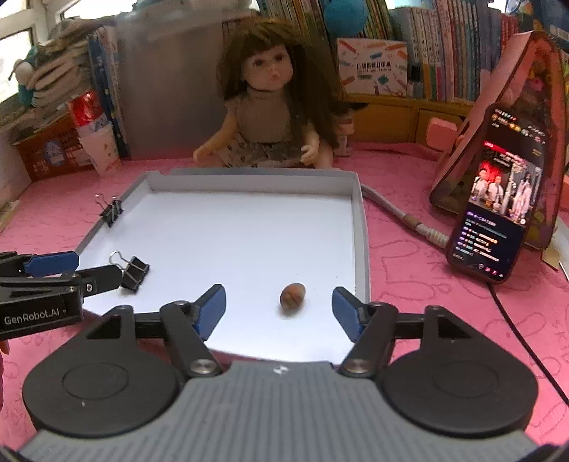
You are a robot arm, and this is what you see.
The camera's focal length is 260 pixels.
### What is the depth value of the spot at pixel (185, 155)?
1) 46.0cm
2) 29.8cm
1) 46.0cm

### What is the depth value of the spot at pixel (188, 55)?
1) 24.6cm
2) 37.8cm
2) 37.8cm

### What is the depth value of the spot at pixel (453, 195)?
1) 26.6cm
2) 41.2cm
1) 26.6cm

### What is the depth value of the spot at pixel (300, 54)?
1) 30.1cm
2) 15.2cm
1) 30.1cm

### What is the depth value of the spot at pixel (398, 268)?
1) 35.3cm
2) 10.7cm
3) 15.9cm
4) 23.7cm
4) 23.7cm

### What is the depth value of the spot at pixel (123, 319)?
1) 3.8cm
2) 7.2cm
2) 7.2cm

